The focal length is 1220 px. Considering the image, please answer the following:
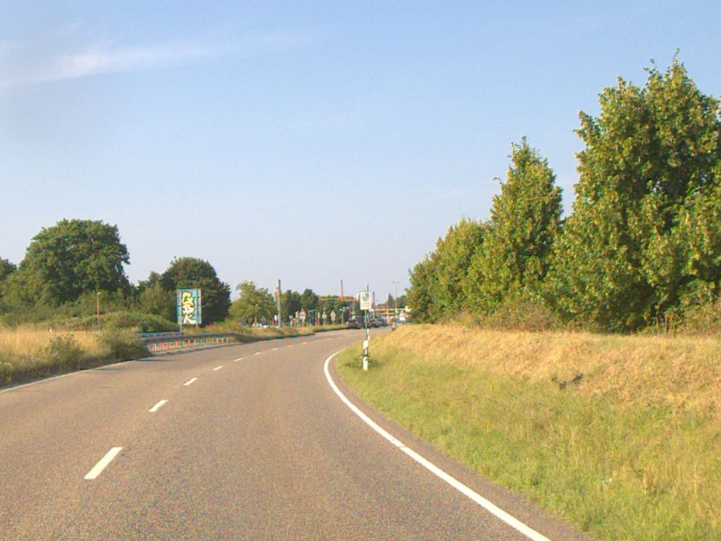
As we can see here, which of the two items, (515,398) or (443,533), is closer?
(443,533)

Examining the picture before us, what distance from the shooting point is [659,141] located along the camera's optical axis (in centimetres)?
2547

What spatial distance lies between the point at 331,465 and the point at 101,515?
4193mm

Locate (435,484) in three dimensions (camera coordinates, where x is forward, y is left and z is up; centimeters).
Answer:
(1193, -72, -199)

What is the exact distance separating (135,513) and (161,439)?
6034 millimetres

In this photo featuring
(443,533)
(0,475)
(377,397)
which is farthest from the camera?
(377,397)

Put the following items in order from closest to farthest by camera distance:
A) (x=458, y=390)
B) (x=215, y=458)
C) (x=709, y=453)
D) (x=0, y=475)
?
(x=709, y=453) → (x=0, y=475) → (x=215, y=458) → (x=458, y=390)

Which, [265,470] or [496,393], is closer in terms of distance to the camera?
[265,470]

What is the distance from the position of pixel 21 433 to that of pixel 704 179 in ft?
50.0

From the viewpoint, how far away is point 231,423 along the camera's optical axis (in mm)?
18521

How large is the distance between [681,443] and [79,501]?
5643 mm

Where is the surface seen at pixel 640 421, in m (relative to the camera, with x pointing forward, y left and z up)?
(12.92, -2.89, -1.49)

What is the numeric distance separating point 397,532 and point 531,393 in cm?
802

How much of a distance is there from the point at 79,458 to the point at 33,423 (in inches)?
185

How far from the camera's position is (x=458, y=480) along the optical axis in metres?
12.2

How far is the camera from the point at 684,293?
23.0 m

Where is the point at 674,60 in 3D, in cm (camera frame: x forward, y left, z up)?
(2483, -613, 392)

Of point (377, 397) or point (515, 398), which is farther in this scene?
point (377, 397)

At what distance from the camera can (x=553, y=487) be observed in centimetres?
1086

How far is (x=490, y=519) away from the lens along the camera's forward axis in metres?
9.66

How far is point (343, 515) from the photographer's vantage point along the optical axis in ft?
32.1

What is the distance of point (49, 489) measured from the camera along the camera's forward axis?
10690 millimetres

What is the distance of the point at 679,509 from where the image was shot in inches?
375
